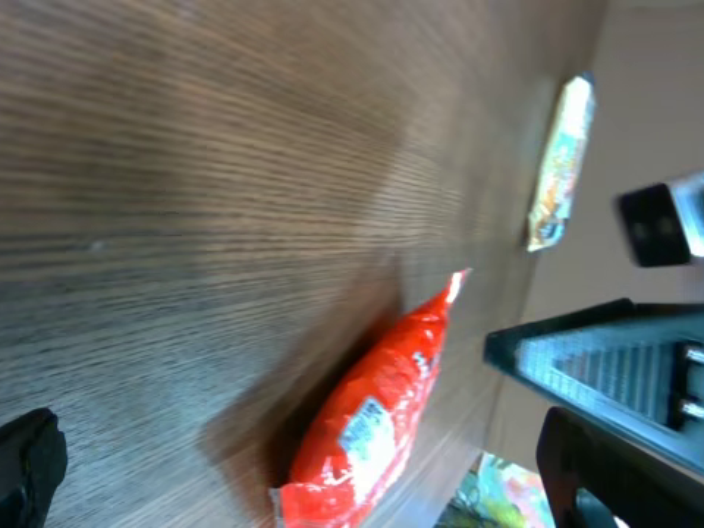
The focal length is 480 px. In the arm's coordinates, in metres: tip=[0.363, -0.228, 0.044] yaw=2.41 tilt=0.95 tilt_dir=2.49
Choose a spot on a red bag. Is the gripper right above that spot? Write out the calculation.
Red bag: at (351, 459)
Going straight down, the gripper lands at: (120, 340)
Offset right in the image ≈ 0.075 m
Offset up in the image ≈ -0.084 m
Image right, in the arm's axes = (cos(yaw), sin(yaw)) = (cos(2.41), sin(2.41)) = (-0.744, 0.668)
Image up, in the arm's axes = (-sin(yaw), cos(yaw)) = (-0.668, -0.744)
Move = offset right · image right + offset up · image up = 0.075 · (-0.744, 0.668) + (-0.084) · (-0.668, -0.744) = (0.000, 0.113) m
New position = tip + move = (0.363, -0.228) + (0.000, 0.113) = (0.363, -0.115) m
Distance to move = √(0.000² + 0.113²) = 0.113 m
Lined up (within 0.02 m)? 0.113 ≥ 0.02, so no
